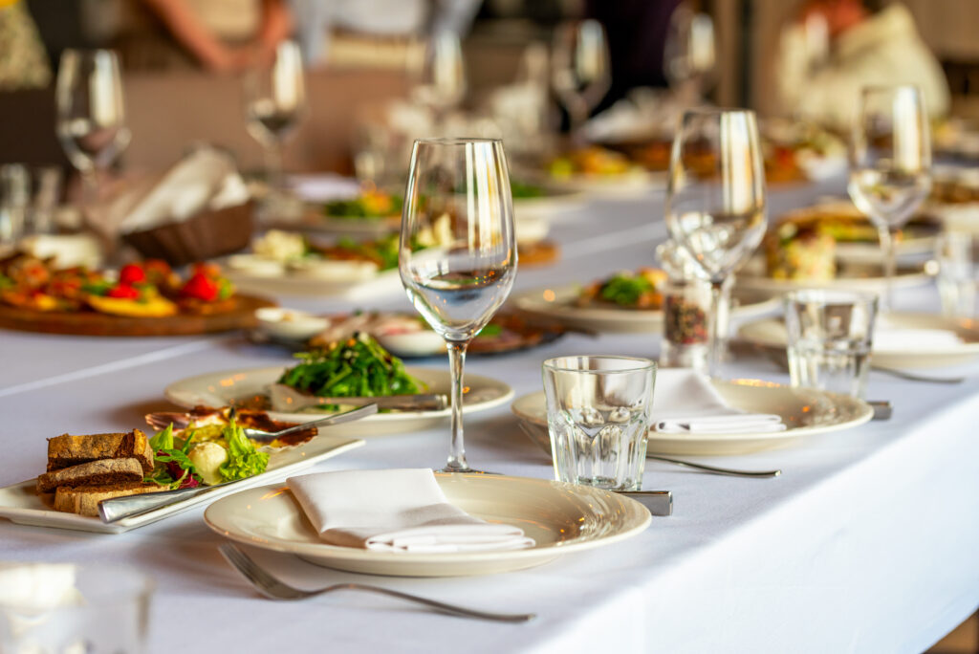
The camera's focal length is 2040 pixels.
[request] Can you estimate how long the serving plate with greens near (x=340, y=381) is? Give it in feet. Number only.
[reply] 0.9
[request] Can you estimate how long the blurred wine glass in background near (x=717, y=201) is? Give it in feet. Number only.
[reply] 0.7
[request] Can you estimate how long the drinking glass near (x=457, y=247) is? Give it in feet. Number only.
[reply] 0.7
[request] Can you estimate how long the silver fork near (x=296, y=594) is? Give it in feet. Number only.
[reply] 0.6
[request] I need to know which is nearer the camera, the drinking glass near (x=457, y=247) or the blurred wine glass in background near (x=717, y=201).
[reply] drinking glass
